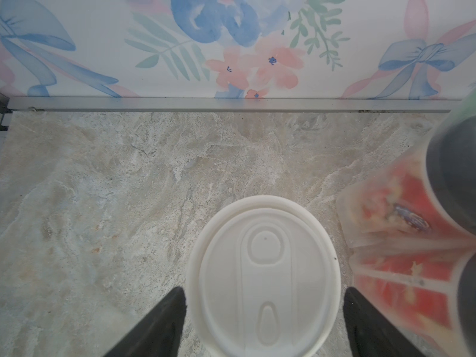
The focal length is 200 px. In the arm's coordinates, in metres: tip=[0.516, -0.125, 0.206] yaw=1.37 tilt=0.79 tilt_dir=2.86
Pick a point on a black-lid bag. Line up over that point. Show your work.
Black-lid bag: pixel (419, 271)
Where the gripper would land: (266, 292)
Offset right in the image ≈ 0.128 m
Offset up in the image ≈ 0.003 m
Image right, in the arm's axes = (cos(yaw), sin(yaw)) = (cos(1.37), sin(1.37)) = (0.199, 0.980)
Image up, in the arm's axes = (-sin(yaw), cos(yaw)) = (-0.980, 0.199)
Move = offset right × image right + offset up × image up = 0.128 × (0.199, 0.980) + 0.003 × (-0.980, 0.199) = (0.023, 0.126) m
New position = tip + move = (0.516, -0.125) + (0.023, 0.126) = (0.539, 0.001) m
Length of the move = √(0.023² + 0.126²) = 0.128 m
Already lined up (within 0.02 m)? 0.128 ≥ 0.02, so no
